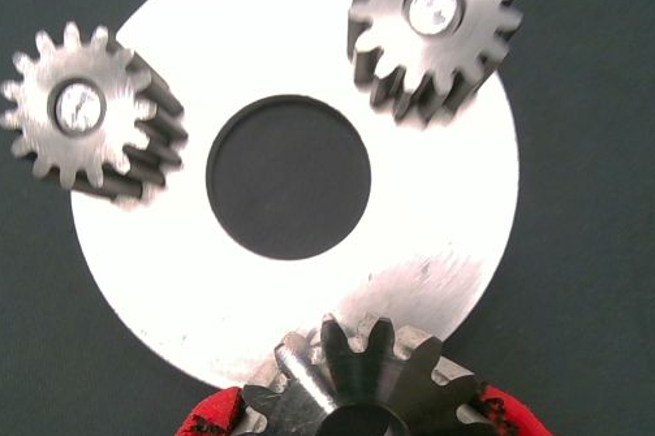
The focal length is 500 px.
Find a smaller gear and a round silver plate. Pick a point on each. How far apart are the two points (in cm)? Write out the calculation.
Smaller gear: pixel (95, 116), depth ≈ 13.3 cm
Round silver plate: pixel (237, 35), depth ≈ 15.5 cm
Offset across the image ≈ 4.7 cm
Depth offset = 15.5 − 13.3 = 2.2 cm
Straight-line distance = √(offset across the image² + depth offset²) = √(4.7² + 2.2²) = 5.2 cm
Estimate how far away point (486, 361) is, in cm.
16.2
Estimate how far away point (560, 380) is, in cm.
16.3
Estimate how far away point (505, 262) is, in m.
0.161
